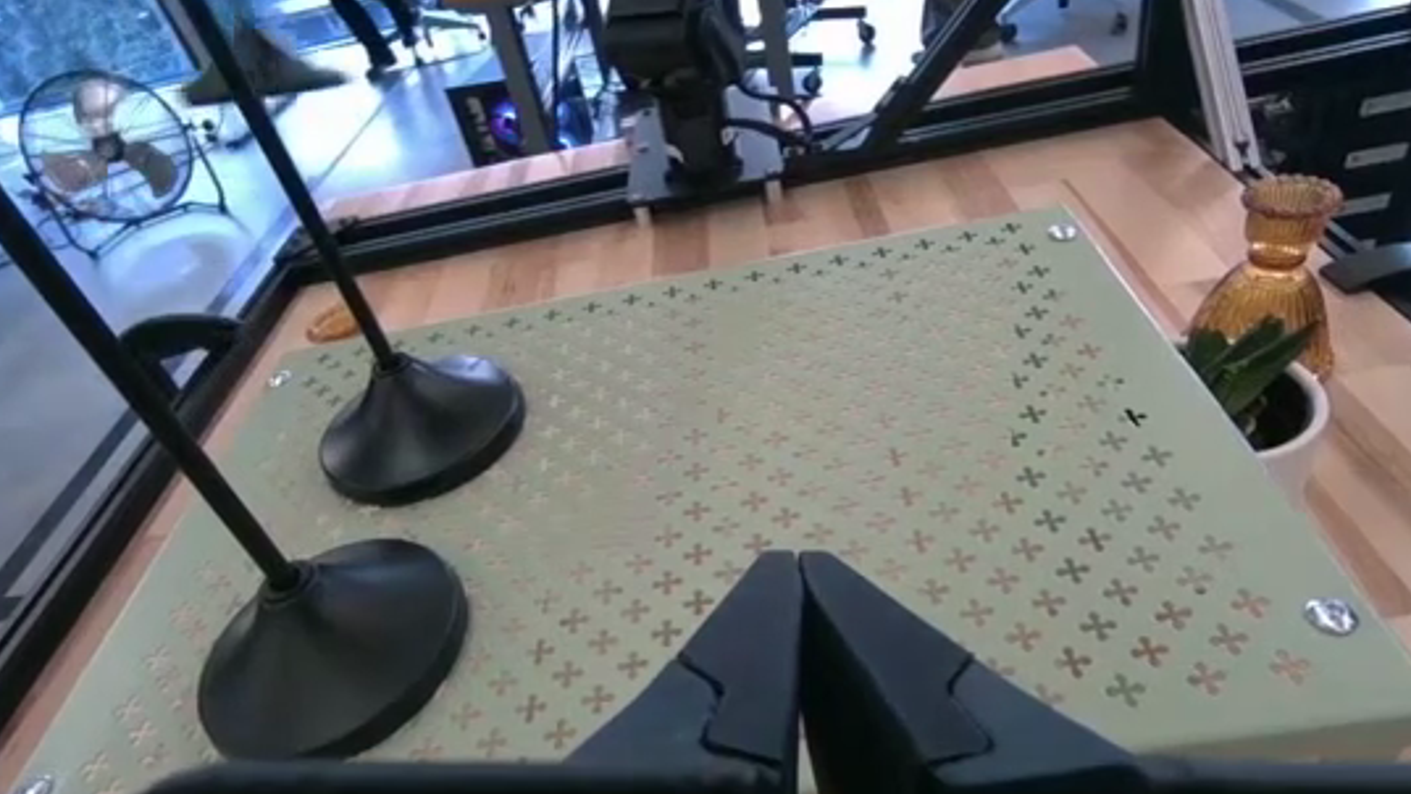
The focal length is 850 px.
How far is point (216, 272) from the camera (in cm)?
316.4
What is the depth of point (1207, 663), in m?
0.18
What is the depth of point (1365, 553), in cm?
34.9
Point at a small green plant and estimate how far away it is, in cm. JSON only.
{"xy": [1238, 364], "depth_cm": 31.6}
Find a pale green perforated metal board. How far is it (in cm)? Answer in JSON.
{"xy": [913, 400], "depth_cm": 25.9}
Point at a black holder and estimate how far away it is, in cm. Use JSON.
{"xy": [434, 421], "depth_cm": 27.3}
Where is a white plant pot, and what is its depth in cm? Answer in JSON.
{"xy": [1299, 453], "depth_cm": 30.8}
